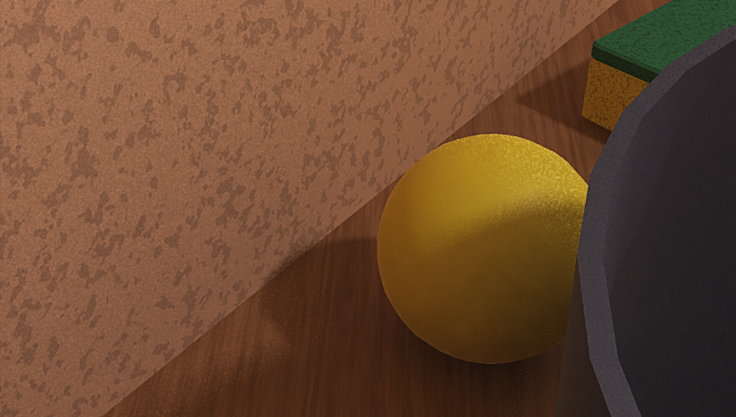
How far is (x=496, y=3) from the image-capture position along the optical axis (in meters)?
0.353

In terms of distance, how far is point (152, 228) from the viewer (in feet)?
0.810

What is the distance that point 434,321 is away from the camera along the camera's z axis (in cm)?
24.9

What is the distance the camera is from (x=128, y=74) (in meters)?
0.222

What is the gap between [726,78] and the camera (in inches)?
6.88

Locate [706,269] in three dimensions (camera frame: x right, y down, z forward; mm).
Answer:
(64, 12, 204)

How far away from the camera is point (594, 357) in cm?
11.2

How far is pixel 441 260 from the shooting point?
0.792 ft

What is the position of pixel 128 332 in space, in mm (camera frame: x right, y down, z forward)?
(-57, 29, 254)

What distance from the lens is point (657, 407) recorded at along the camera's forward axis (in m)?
0.219

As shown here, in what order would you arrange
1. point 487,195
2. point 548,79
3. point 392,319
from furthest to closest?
point 548,79 > point 392,319 > point 487,195

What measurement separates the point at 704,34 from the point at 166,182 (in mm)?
203

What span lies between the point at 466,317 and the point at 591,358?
132 mm

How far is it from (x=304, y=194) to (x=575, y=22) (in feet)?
0.558

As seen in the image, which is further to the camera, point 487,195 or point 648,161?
point 487,195

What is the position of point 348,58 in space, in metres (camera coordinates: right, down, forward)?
(-0.005, -0.041, 0.290)

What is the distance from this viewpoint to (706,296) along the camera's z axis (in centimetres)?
20.9

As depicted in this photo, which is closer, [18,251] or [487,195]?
[18,251]

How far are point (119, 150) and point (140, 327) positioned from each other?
1.96 inches

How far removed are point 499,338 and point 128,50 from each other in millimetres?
104

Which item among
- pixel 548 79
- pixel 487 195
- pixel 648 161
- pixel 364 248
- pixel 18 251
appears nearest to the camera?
pixel 648 161

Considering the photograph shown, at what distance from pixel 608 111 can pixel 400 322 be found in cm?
12.1

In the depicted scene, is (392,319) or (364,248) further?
(364,248)
